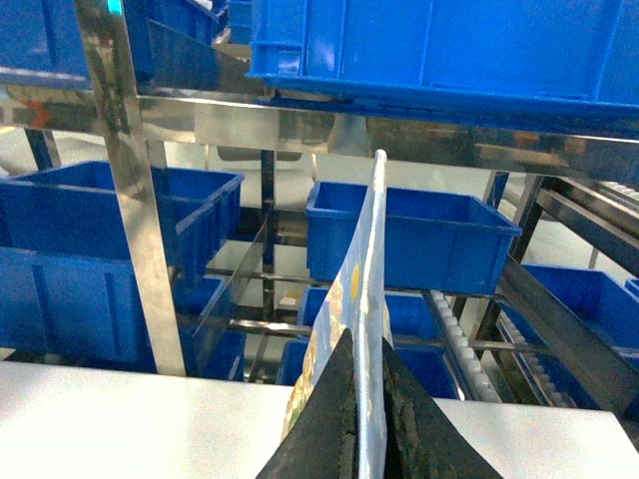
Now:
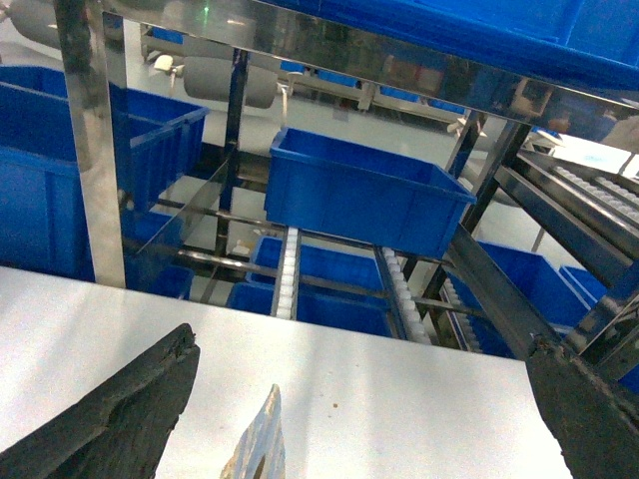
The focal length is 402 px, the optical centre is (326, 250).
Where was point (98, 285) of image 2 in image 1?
[159, 376]
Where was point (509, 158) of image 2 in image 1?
[549, 180]
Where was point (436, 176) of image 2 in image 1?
[475, 209]
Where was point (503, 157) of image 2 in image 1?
[543, 179]
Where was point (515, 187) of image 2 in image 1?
[560, 209]
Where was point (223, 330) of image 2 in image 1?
[282, 411]
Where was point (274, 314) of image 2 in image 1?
hidden
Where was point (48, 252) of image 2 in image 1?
[112, 346]
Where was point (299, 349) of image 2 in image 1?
hidden
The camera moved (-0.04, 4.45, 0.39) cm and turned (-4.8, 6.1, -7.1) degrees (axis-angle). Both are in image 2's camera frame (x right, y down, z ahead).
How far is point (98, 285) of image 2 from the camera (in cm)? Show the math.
Same point in image 1: (159, 376)
Lens distortion: small
With the camera's turn undone = (159, 376) rotated by (4.8, -6.1, 7.1) degrees = (98, 321)
Parallax in y = 321 − 285 = 36 px
Pixels from centre = 321 − 250 = 71 px
Depth = (focal length × move down − pixels from centre × move ahead) / parallax = (402 × 4.45 − 71 × 0.39) / 36 = (1788.9 − 27.69) / 36 = 1761.21 / 36 = 48.9 cm
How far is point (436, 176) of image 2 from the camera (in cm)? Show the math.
Same point in image 1: (475, 209)
Lens distortion: small
With the camera's turn undone = (475, 209) rotated by (4.8, -6.1, 7.1) degrees = (435, 192)
Parallax in y = 192 − 176 = 16 px
Pixels from centre = 192 − 250 = -58 px
Depth = (focal length × move down − pixels from centre × move ahead) / parallax = (402 × 4.45 − (-58) × 0.39) / 16 = (1788.9 − (-22.62)) / 16 = 1811.52 / 16 = 113.2 cm
